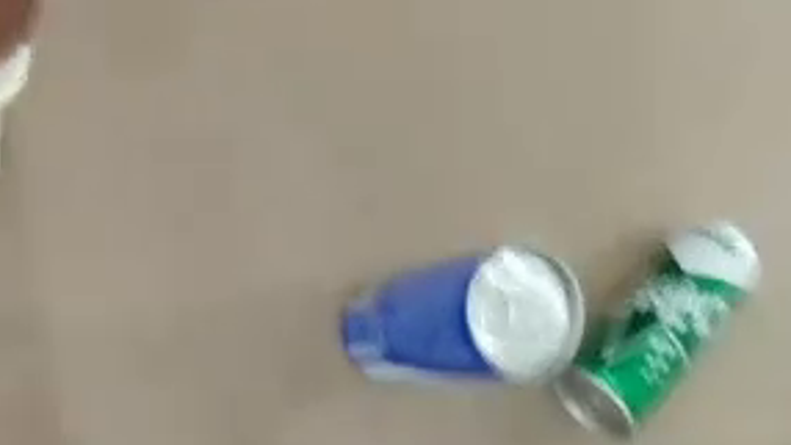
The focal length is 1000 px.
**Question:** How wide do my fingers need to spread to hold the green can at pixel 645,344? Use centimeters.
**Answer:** 4.6 centimetres.

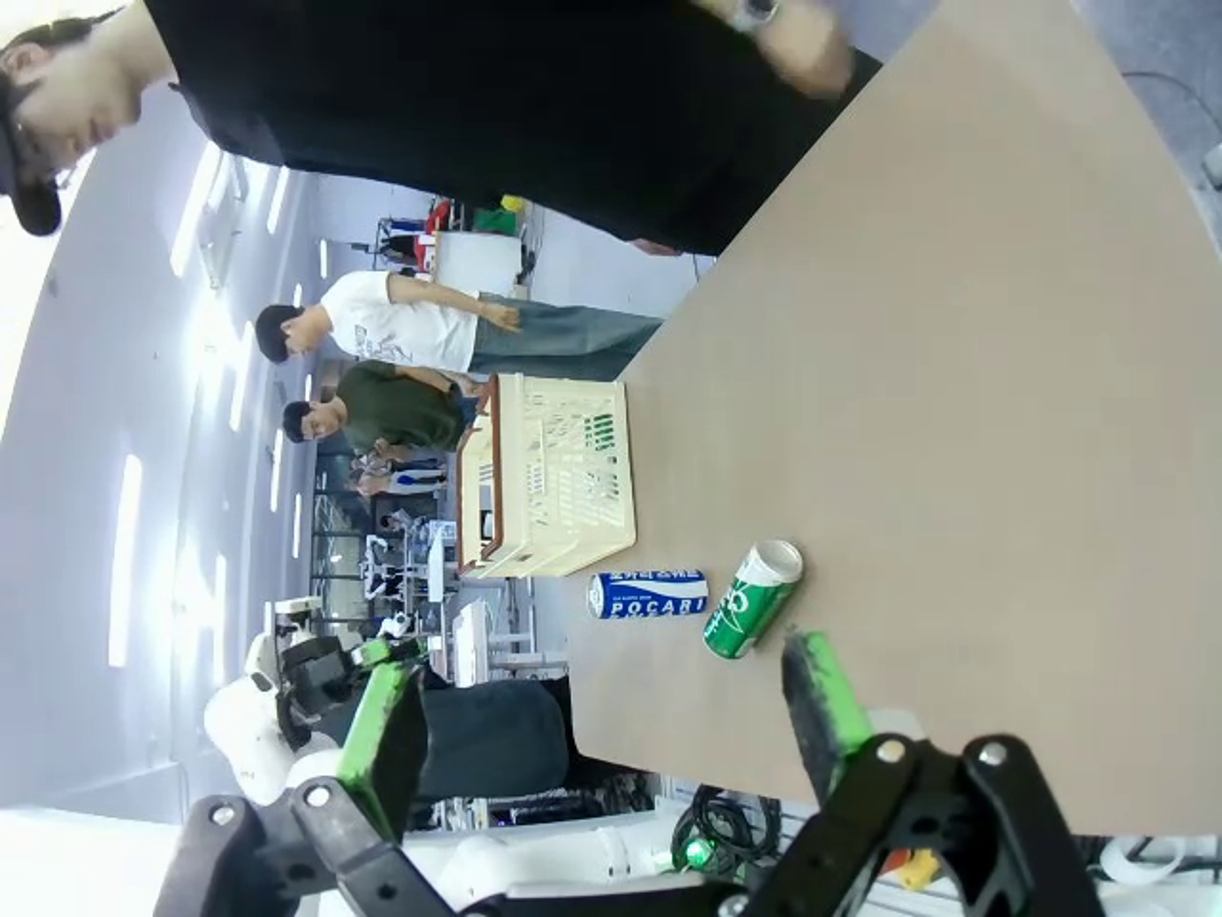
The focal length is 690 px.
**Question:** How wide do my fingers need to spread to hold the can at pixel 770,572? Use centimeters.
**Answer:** 4.9 centimetres.

